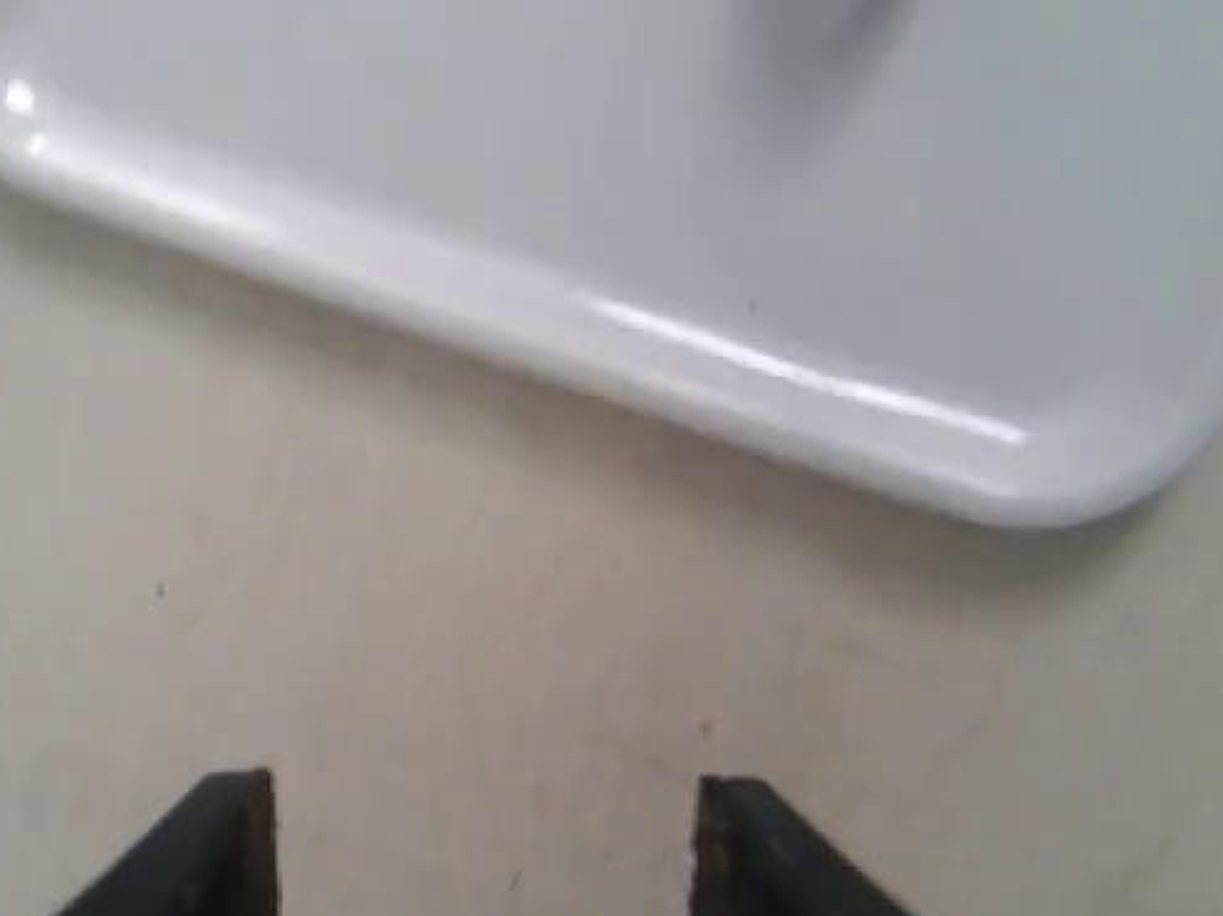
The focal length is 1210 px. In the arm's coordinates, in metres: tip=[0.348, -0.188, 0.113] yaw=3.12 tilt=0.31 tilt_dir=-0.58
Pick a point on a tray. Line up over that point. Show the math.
Tray: at (939, 253)
Where the gripper would land: (659, 574)
Offset right in the image ≈ 0.048 m
Offset up in the image ≈ 0.062 m
Image right, in the arm's axes = (cos(yaw), sin(yaw)) = (cos(3.12), sin(3.12)) = (-1.000, 0.022)
Image up, in the arm's axes = (-sin(yaw), cos(yaw)) = (-0.022, -1.000)
Move = offset right * image right + offset up * image up = 0.048 * (-1.000, 0.022) + 0.062 * (-0.022, -1.000) = (-0.049, -0.061) m
New position = tip + move = (0.348, -0.188) + (-0.049, -0.061) = (0.299, -0.249) m
Length of the move = sqrt((-0.049)^2 + (-0.061)^2) = 0.078 m
Already lined up (within 0.02 m)? 0.078 >= 0.02, so no
